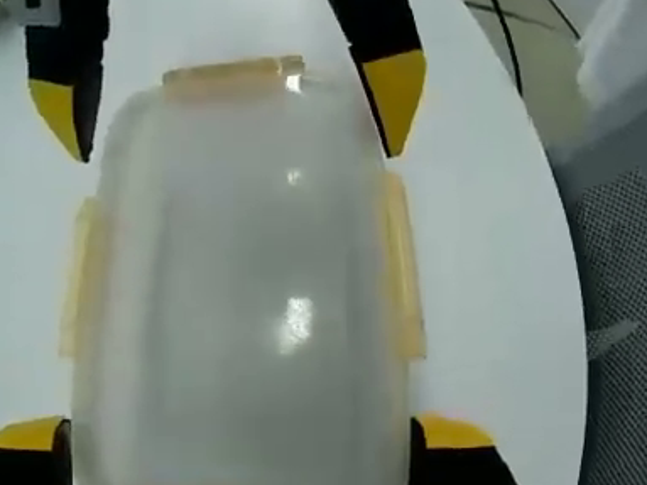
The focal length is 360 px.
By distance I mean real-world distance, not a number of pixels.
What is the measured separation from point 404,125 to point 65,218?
0.205 m

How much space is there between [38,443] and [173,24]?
324mm

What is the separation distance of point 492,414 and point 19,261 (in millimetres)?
302

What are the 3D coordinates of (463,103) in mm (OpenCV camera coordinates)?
(104, -98, 230)

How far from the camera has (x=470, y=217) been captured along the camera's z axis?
0.197m

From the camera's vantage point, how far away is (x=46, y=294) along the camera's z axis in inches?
6.57

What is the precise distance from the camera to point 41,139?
210mm

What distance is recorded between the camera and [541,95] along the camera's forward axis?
133.2cm

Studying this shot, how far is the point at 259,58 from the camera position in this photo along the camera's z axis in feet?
0.777

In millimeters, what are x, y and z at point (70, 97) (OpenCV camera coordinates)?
(-88, -54, 97)

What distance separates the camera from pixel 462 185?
20.5cm

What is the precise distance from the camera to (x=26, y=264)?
6.81 inches

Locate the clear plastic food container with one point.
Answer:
(240, 337)

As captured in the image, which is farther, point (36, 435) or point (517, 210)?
point (517, 210)

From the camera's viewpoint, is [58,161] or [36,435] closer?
[36,435]

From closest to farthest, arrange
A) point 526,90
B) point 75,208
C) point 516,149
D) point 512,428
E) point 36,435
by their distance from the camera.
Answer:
point 36,435
point 512,428
point 75,208
point 516,149
point 526,90

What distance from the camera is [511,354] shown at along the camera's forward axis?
6.70 inches

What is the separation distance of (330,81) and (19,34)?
42.3 centimetres
